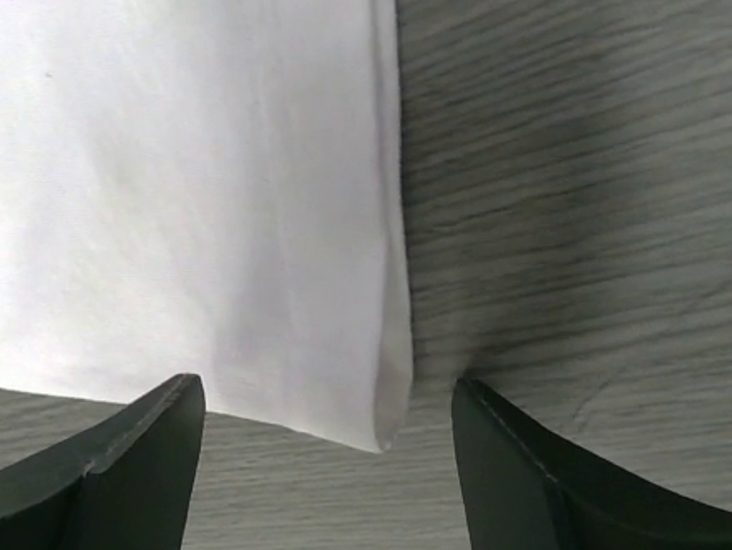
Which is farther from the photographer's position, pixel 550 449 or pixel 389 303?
pixel 389 303

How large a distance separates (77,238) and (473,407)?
10.7 centimetres

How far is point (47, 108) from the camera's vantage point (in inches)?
5.90

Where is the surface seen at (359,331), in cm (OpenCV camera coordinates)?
(-0.2, 1.3, 15.2)

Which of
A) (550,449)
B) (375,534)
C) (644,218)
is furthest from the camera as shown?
(375,534)

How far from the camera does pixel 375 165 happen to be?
0.442 feet

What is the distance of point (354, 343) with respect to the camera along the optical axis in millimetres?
154

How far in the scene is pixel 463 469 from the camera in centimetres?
14.0

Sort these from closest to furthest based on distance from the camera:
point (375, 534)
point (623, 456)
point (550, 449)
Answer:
point (550, 449) → point (623, 456) → point (375, 534)

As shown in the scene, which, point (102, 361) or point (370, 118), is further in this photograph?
point (102, 361)

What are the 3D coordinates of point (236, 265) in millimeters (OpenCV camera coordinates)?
(-31, -2, 154)

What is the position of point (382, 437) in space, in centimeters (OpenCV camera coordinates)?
(0.4, 4.1, 16.3)

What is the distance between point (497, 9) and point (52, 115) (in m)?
0.102

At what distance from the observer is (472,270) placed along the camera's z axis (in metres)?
0.139

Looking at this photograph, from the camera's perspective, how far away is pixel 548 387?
0.145m

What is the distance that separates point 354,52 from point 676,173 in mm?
63

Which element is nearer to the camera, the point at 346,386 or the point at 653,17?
the point at 653,17

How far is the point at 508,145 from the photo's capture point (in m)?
0.126

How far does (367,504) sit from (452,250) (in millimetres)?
79

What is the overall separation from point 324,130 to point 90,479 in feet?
0.268

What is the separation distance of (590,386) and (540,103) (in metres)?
0.061

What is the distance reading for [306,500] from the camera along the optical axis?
18.0cm

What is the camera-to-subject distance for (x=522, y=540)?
0.313 ft
